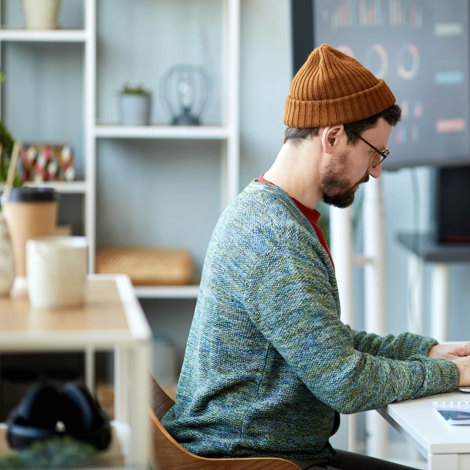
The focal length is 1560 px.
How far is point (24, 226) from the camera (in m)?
2.221
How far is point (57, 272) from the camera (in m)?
2.118
